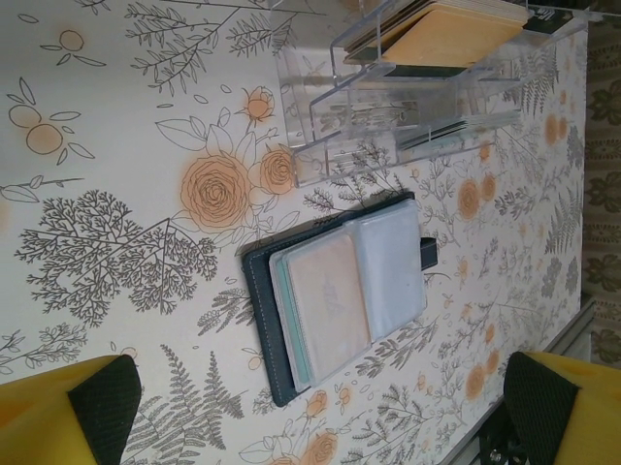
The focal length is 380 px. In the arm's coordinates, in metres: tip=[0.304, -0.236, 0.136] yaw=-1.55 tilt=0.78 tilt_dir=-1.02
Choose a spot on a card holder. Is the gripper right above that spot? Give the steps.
Card holder: pixel (388, 276)
Going straight down, the gripper lands at: (160, 290)
Error right in the image ~ 0.158 m
Error up in the image ~ -0.013 m (measured in the arm's xy plane; from this camera angle, the point appears above the landing spot)
Image right, in the arm's axes = (cos(yaw), sin(yaw)) = (cos(-1.55), sin(-1.55)) = (0.021, -1.000)
Image up, in the arm's axes = (-sin(yaw), cos(yaw)) = (1.000, 0.021)
Move = error right * image right + error up * image up = 0.158 * (0.021, -1.000) + (-0.013) * (1.000, 0.021) = (-0.010, -0.158) m
Target = tip + move = (0.304, -0.236) + (-0.010, -0.158) = (0.294, -0.394) m
Distance to move = sqrt((-0.010)**2 + (-0.158)**2) = 0.158 m
Lined up (within 0.02 m)? 0.158 >= 0.02, so no
